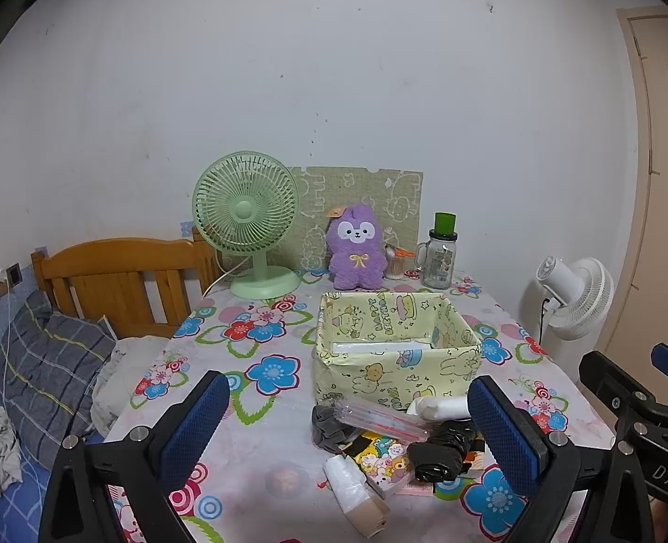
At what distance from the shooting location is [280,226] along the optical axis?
567 millimetres

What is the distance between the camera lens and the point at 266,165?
51.2cm

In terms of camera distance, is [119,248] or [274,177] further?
[119,248]

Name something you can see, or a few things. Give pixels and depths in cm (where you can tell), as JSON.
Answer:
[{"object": "purple plush", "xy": [356, 255], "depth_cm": 66.9}, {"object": "yellow cartoon-print fabric box", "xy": [393, 366], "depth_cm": 29.5}, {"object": "clear pouch", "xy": [377, 420]}, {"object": "grey scrunchie", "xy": [324, 425], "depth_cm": 26.7}, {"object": "white roll", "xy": [440, 407], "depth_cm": 24.1}, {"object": "green desk fan", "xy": [247, 222], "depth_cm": 53.1}]

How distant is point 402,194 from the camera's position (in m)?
0.750

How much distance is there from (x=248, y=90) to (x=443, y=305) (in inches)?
27.65

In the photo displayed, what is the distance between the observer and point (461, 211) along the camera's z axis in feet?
2.513

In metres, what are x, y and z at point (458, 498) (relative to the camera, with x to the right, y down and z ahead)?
(0.125, 0.229, 0.202)

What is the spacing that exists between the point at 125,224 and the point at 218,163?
510 millimetres

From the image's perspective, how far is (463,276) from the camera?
2.519ft

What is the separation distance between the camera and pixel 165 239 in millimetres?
758

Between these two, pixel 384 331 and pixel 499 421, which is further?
pixel 384 331

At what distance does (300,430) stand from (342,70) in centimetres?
79.0

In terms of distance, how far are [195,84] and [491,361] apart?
96.2cm

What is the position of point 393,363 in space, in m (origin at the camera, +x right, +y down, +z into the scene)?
(0.064, 0.099, 0.293)

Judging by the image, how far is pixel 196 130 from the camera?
2.160ft

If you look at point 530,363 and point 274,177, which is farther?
point 274,177

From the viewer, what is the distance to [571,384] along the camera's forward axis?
12.94 inches
